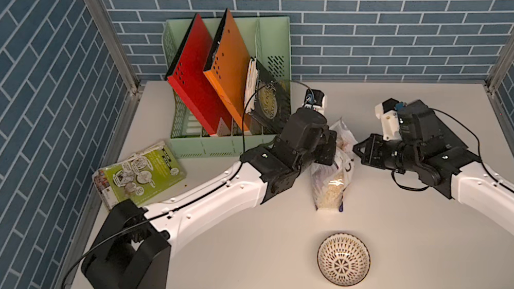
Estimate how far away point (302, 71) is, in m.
1.243
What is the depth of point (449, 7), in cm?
105.8
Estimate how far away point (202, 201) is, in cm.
50.8
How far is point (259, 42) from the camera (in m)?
1.051
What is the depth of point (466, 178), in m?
0.587
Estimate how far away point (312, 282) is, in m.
0.850
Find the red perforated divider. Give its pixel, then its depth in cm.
(185, 71), 86.5 cm
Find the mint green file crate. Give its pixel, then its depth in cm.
(266, 39), 105.6 cm
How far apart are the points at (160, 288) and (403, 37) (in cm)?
93.6
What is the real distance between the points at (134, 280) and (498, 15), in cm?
109.8
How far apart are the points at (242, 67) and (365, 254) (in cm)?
54.0
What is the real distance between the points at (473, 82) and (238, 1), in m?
0.810
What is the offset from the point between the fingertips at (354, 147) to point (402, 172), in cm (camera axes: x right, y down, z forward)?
7.8, 3.9, -11.3
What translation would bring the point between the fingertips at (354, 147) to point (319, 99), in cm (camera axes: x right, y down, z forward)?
-8.8, -10.4, -13.3
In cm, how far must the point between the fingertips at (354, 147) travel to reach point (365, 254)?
23.4
